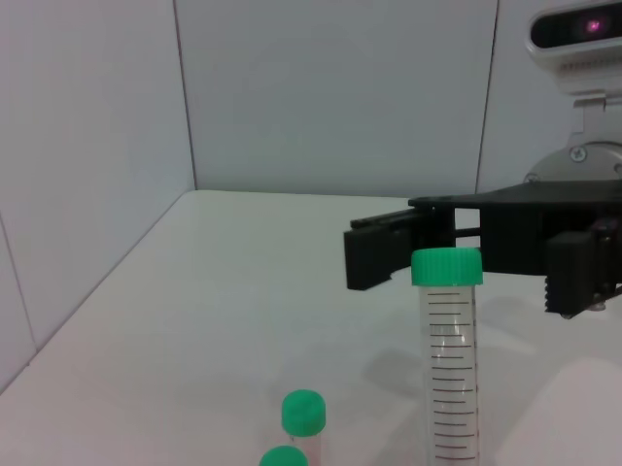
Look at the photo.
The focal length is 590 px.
the spot at pixel (x=487, y=131) camera depth:
71.0 cm
the spot at pixel (x=159, y=343) depth value:
49.7 cm
viewer distance to the spot at pixel (x=435, y=64):
68.2 cm
distance camera to the spot at pixel (x=224, y=117):
75.2 cm
closest to lens, the spot at pixel (x=86, y=175) or the spot at pixel (x=29, y=419):
the spot at pixel (x=29, y=419)
